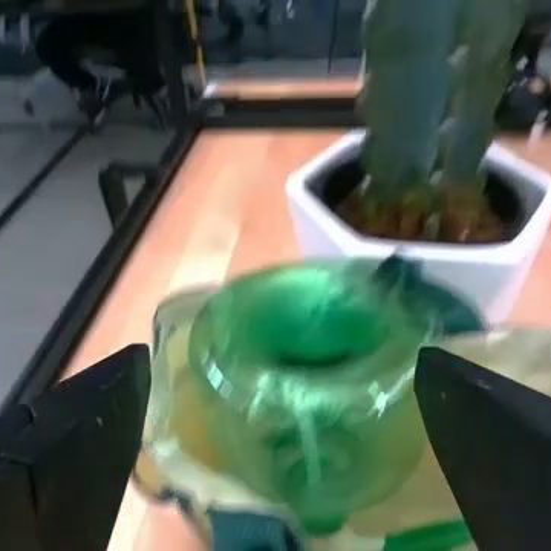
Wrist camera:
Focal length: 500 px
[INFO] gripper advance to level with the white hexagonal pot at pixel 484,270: 0.122 meters.
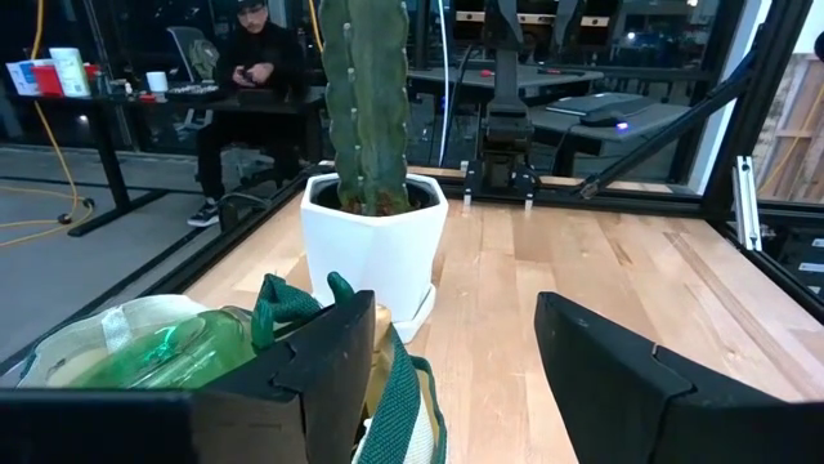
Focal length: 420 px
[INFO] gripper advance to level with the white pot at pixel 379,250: 0.218 meters.
